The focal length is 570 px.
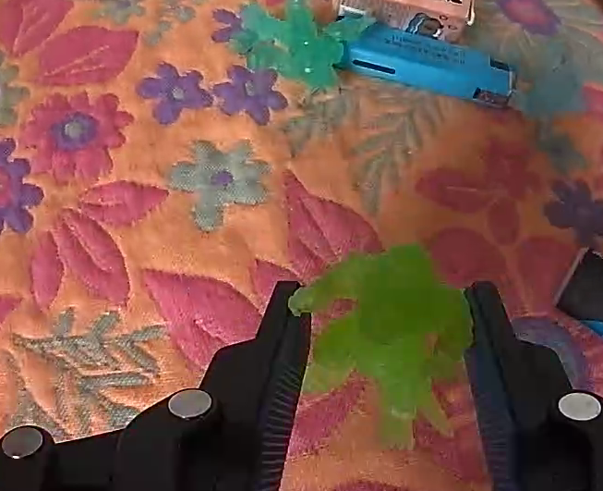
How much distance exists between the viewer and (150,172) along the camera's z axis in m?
0.182

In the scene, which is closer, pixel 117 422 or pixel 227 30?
pixel 117 422

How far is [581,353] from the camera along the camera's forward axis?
0.163 metres

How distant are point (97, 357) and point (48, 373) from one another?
0.015m

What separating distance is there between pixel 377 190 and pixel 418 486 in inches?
3.88

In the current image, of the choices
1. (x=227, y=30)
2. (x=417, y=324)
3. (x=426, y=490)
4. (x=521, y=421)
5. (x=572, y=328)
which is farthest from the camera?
(x=227, y=30)

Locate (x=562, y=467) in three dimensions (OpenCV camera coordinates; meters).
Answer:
(0.035, 0.033, 0.070)

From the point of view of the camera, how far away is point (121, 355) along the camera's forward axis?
0.147 m

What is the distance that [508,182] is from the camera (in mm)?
201

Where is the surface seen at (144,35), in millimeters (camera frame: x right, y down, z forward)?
(-68, -84, 219)

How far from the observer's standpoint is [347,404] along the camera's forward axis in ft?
0.483

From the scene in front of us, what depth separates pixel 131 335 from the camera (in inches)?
5.92

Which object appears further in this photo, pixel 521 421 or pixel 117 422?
pixel 117 422

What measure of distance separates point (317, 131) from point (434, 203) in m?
0.049

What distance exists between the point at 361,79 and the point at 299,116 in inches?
1.47

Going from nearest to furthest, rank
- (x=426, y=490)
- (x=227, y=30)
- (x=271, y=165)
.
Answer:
1. (x=426, y=490)
2. (x=271, y=165)
3. (x=227, y=30)

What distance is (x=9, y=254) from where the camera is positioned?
0.157 m

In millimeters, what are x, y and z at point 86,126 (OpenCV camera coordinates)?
(-77, -39, 187)

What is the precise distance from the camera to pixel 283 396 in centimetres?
9.5

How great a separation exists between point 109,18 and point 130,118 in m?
0.063

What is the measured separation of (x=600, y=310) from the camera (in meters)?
0.136

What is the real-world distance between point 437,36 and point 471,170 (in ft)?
0.215

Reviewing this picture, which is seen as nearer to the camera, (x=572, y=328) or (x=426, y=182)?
(x=572, y=328)
